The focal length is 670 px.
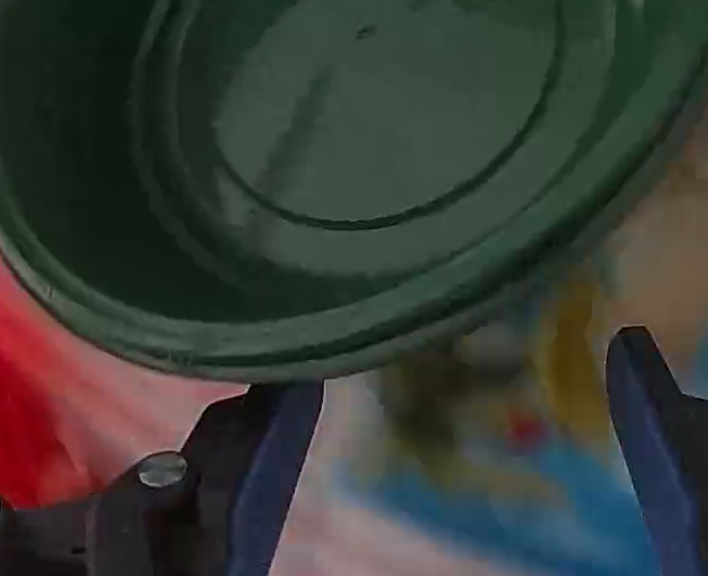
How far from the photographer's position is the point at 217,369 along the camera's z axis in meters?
0.096

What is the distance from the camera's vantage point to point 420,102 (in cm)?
14.4

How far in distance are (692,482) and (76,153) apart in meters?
0.143

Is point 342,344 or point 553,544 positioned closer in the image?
point 342,344

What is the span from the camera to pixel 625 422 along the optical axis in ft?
0.331

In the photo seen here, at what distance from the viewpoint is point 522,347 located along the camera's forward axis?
0.142 m

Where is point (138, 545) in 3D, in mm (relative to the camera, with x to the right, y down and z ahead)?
(-26, 31, 72)

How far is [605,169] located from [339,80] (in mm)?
88

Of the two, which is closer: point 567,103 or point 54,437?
point 567,103

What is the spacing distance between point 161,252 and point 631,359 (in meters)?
0.101

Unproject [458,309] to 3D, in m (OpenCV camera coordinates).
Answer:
(0.013, 0.003, 0.083)

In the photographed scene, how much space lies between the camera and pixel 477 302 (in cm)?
8.2

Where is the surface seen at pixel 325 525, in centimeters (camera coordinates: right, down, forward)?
(-0.8, 5.6, 15.2)

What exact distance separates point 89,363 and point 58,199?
6.3cm

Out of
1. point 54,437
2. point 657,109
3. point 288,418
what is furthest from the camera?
point 54,437

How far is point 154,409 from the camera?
0.568ft

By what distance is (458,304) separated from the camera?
3.24 inches

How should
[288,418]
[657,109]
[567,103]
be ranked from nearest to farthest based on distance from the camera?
[657,109] < [288,418] < [567,103]

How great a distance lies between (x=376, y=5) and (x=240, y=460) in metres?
0.112

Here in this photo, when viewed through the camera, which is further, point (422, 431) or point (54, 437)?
point (54, 437)

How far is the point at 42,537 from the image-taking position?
0.080m

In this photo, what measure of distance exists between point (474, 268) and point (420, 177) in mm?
63

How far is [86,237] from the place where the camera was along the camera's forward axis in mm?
133
